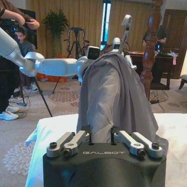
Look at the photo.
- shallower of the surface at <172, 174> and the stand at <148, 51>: The surface at <172, 174>
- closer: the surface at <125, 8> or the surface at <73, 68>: The surface at <73, 68>
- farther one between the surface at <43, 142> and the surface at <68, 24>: The surface at <68, 24>
